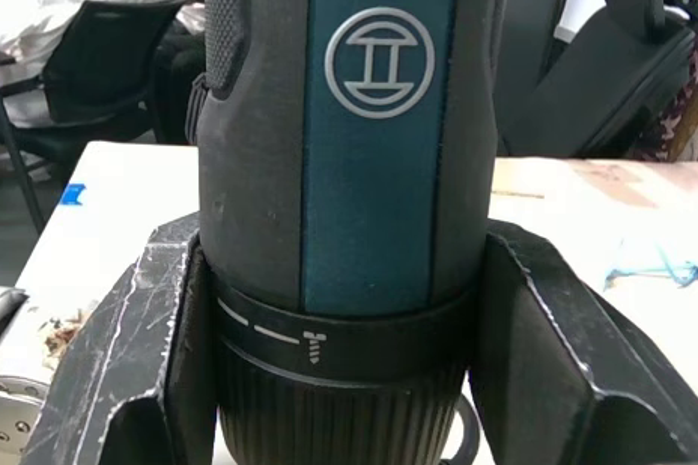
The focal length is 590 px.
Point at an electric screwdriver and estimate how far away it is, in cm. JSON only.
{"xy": [346, 128], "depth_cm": 6.3}
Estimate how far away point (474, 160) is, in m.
0.068
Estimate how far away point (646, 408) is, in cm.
5.5
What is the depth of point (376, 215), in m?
0.065
